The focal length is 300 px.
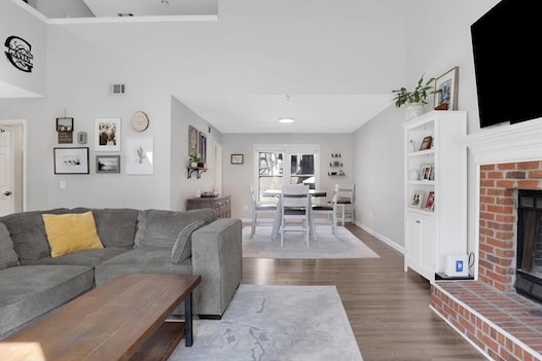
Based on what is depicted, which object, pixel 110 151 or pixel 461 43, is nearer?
pixel 461 43

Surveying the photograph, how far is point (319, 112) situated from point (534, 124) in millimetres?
3929

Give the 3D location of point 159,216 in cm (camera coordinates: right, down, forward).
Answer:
(-110, 36, 309)

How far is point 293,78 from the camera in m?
4.32

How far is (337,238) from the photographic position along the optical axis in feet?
17.8

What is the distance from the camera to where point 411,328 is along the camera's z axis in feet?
6.95

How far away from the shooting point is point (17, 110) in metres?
4.57

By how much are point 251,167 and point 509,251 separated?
6.34 meters

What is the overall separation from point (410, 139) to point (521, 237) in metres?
1.66

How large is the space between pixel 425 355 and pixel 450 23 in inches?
121

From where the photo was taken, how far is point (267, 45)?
4.32 m

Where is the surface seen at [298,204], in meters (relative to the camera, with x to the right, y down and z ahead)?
(0.47, 0.39, 4.95)

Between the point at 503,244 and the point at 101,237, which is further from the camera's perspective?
the point at 101,237

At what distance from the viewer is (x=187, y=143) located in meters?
5.06

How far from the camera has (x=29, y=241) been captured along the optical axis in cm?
262

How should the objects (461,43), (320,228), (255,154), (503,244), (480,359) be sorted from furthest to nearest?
(255,154) → (320,228) → (461,43) → (503,244) → (480,359)

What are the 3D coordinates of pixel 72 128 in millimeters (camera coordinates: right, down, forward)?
(-2798, -742, 4477)

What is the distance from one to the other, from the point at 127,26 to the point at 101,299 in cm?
403

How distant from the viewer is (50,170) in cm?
452

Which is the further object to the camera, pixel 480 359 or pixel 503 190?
pixel 503 190

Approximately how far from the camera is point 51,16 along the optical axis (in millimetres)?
5007

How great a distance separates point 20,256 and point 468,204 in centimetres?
387

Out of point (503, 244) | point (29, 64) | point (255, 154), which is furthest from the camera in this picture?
point (255, 154)
